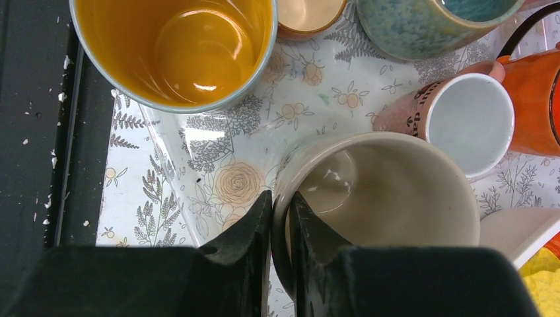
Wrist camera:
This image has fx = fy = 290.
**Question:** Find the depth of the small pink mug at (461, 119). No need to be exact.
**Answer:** about 20 cm

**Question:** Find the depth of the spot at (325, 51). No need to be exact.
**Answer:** about 25 cm

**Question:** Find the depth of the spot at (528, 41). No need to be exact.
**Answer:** about 29 cm

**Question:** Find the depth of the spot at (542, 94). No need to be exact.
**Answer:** about 21 cm

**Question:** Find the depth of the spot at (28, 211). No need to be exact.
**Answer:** about 22 cm

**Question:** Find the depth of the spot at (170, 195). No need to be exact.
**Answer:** about 24 cm

